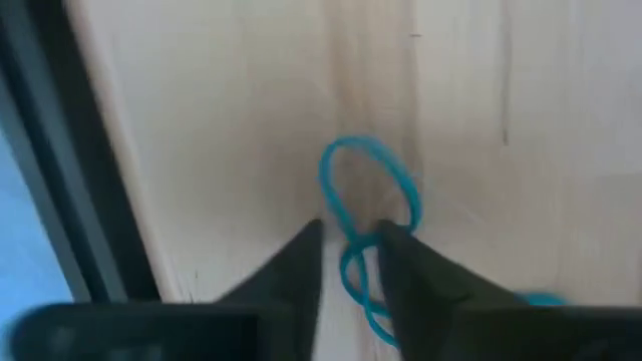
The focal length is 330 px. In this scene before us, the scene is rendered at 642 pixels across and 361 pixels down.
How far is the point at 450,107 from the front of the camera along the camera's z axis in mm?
71

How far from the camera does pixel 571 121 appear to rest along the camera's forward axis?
0.073 meters

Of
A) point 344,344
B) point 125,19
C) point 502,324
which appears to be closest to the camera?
point 502,324

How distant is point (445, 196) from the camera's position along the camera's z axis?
0.263 ft

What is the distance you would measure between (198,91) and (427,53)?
0.050 meters

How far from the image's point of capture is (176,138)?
0.075 m

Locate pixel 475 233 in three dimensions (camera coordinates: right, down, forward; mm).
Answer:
(40, 14, 83)

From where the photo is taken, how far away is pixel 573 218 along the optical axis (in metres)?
0.082

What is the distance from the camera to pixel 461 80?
0.239 ft

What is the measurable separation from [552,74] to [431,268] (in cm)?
5.2

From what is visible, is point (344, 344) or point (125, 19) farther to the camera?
point (344, 344)

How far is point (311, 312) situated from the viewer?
7.2 centimetres

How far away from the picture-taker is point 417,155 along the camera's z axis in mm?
77

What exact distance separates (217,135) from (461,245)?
0.068m

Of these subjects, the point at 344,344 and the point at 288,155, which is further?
the point at 344,344

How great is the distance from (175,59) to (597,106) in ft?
0.317

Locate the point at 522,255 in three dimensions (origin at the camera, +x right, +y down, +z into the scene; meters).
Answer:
(0.053, 0.020, 0.085)

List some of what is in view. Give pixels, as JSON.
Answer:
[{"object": "blue rubber band", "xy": [366, 196]}, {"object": "black frame rail", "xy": [41, 150]}]
